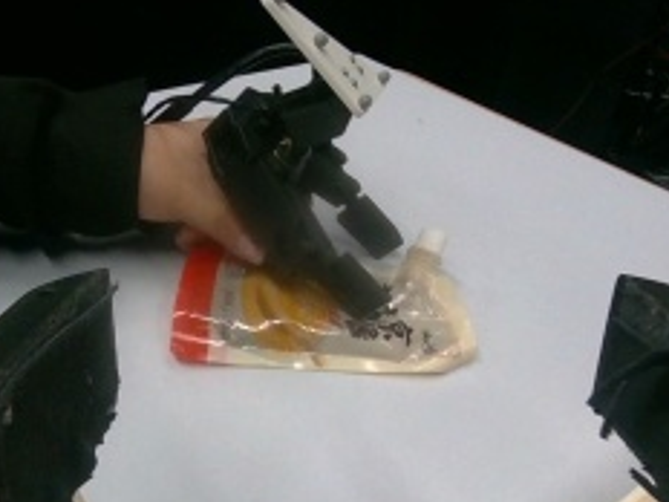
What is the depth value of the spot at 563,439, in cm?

30.6 cm

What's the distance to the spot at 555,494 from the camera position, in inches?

11.0 in

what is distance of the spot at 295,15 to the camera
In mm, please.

316 mm

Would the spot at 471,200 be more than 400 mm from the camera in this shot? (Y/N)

Y

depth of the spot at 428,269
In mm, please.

391 mm

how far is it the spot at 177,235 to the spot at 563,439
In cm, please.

26.6 cm

